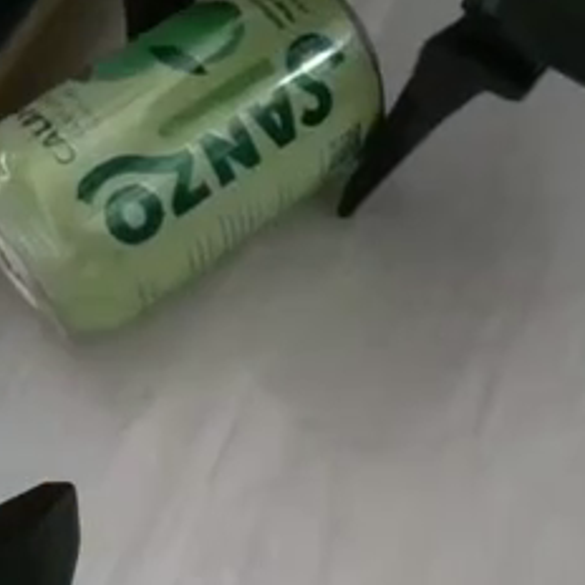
The green can measures 6.1cm across.
The distance from the camera to the green can is 21.5cm.
Along its longest axis, the green can measures 12.0cm.
